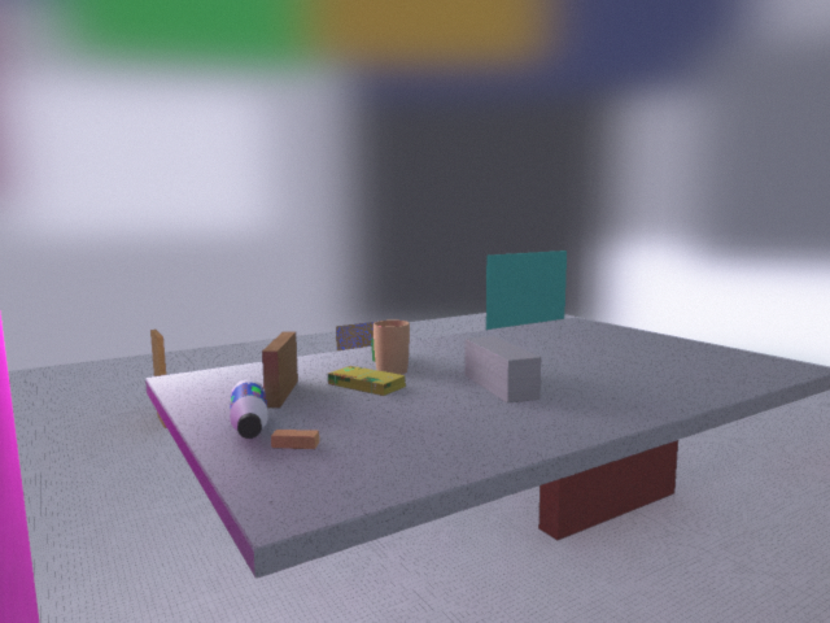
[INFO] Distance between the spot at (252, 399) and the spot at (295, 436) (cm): 9.0 centimeters
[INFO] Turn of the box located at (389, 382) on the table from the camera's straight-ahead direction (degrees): 55 degrees
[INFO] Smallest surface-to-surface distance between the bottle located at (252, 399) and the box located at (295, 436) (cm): 1.6 centimeters
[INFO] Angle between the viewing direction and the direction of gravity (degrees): 80 degrees
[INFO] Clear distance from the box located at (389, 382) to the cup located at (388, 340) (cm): 3.6 centimeters
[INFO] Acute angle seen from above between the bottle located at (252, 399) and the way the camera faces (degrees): 16 degrees
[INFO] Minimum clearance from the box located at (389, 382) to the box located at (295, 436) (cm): 20.4 centimeters
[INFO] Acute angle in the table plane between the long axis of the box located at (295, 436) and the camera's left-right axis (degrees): 5 degrees
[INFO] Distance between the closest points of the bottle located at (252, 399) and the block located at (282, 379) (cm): 0.6 centimeters
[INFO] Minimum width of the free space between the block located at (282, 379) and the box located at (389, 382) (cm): 5.4 centimeters
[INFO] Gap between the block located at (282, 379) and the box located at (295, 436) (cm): 13.4 centimeters
